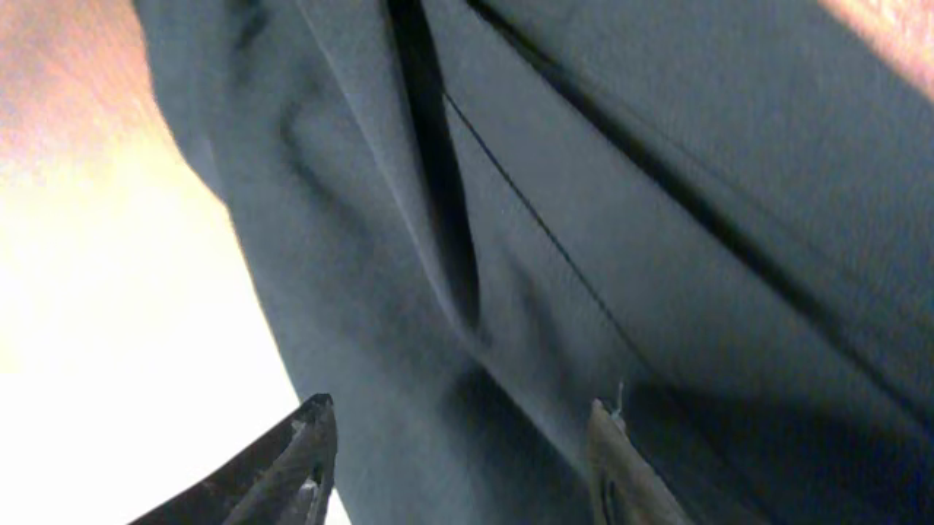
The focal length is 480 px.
What's the camera depth reading for the dark fabric @ x=572, y=197, in inches?
5
Is the dark fabric @ x=572, y=197 left or right of the gripper, and by how much, in inches?
right: 1
To aim the TCP right at the dark fabric @ x=572, y=197, is that up or down in the image?
up
